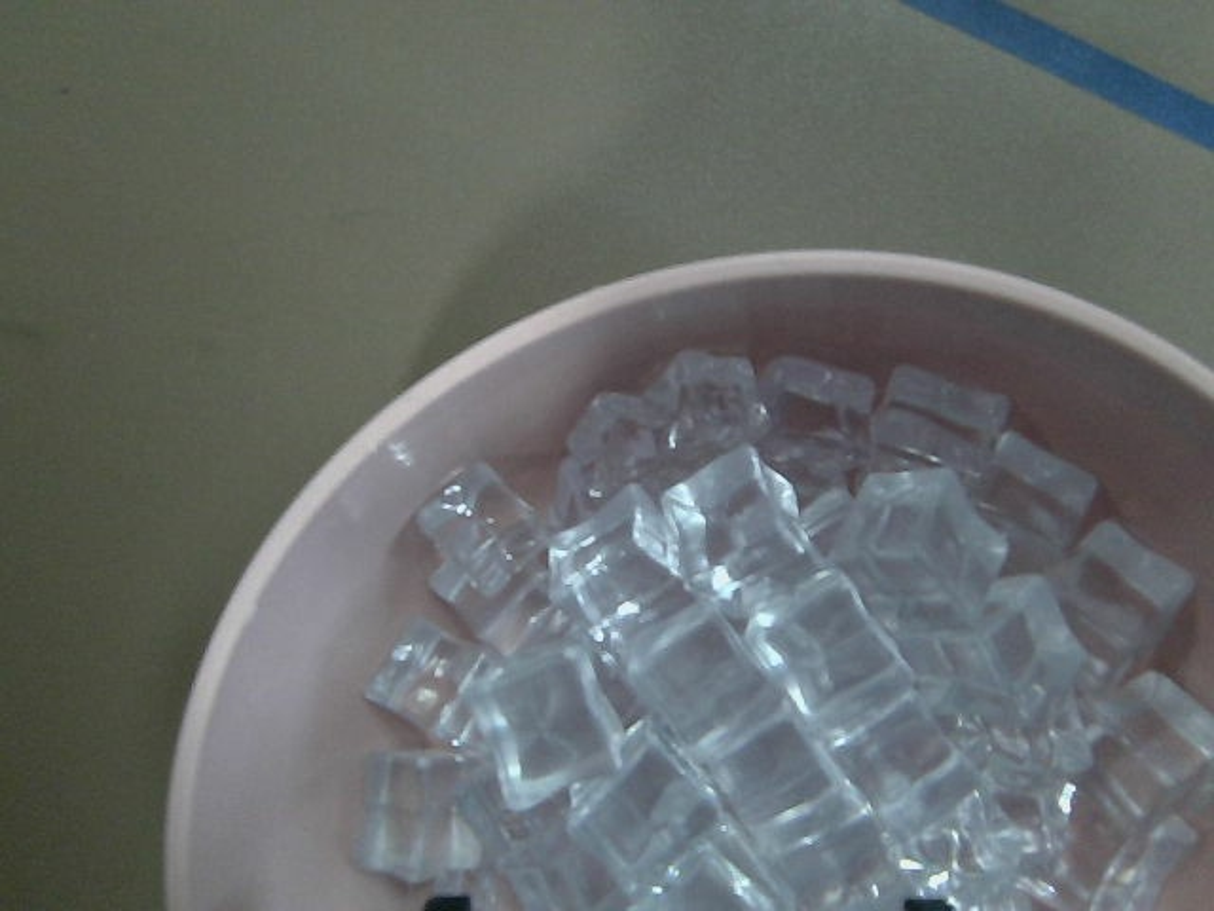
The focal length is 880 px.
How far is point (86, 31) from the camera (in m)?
0.22
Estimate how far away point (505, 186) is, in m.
0.22
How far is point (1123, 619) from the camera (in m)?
0.17
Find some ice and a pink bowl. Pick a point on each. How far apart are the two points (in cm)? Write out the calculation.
Ice: at (545, 720), depth ≈ 17.0 cm
Pink bowl: at (279, 729), depth ≈ 16.2 cm
Gap across the image ≈ 4.8 cm
Depth gap = 17.0 − 16.2 = 0.8 cm
Distance = √(gap across the image² + depth gap²) = √(4.8² + 0.8²) = 4.9 cm
